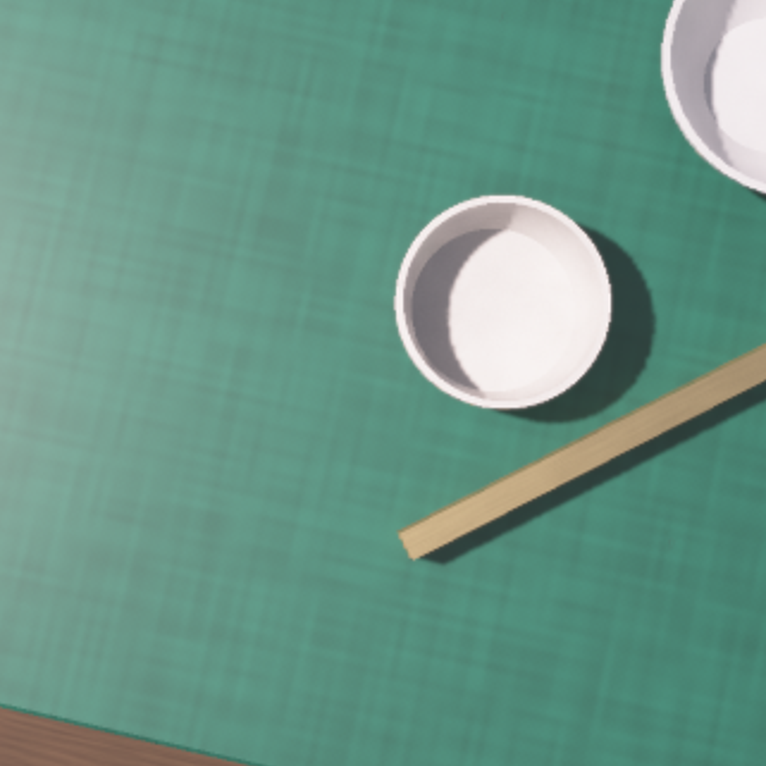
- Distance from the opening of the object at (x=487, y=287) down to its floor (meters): 0.028
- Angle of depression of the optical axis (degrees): 86
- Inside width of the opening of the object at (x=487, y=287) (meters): 0.072
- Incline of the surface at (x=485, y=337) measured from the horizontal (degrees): 0
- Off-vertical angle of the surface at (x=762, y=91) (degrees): 90
